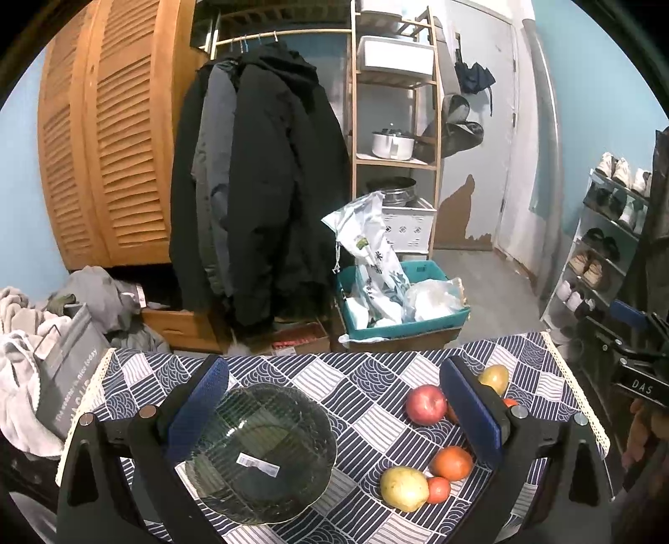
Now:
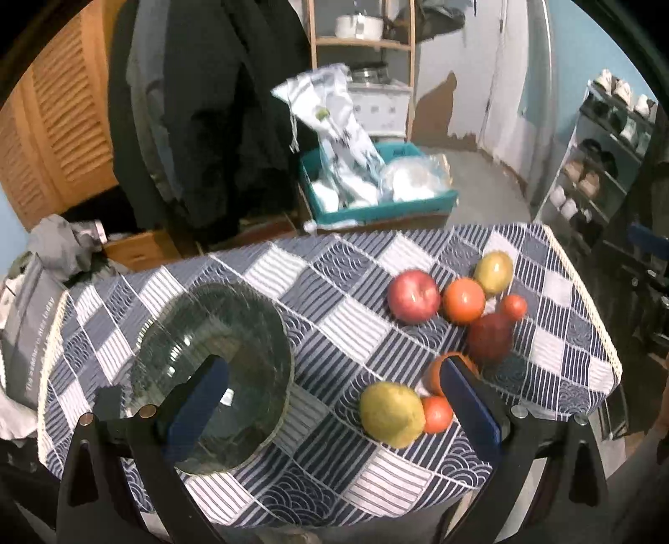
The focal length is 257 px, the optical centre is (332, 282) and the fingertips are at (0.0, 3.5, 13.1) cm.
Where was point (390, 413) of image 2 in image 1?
[403, 487]
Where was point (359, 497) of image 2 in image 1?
out of view
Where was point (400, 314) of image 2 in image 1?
[415, 419]
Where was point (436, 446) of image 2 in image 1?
[437, 513]
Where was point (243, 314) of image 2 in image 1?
[291, 410]
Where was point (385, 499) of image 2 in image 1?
out of view
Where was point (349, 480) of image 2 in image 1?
[368, 535]
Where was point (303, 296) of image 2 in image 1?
[340, 401]
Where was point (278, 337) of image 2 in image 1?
[323, 432]
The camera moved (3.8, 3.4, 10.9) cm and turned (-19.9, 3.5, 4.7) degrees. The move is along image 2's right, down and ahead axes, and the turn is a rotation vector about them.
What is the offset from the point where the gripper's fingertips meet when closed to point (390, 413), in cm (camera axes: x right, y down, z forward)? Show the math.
Match in image 1: (403, 487)
Lens distortion: too large to triangulate
Estimated depth ≈ 21.6 cm
Right of the camera ≈ 5.4 cm
Down from the camera ≈ 12.4 cm
From the fingertips = (right, down, depth) - fingertips = (5.4, 12.4, 21.6) - (0.0, 3.5, 13.1) = (5.4, 8.9, 8.5) cm
Between the fingers? no
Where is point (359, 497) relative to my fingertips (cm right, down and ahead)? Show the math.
Match in image 1: out of view, so can't triangulate
Estimated depth ≈ 19.5 cm
Right of the camera ≈ 2.8 cm
Down from the camera ≈ 22.3 cm
From the fingertips = (right, down, depth) - fingertips = (2.8, 22.3, 19.5) - (0.0, 3.5, 13.1) = (2.8, 18.8, 6.4) cm
Between the fingers? no
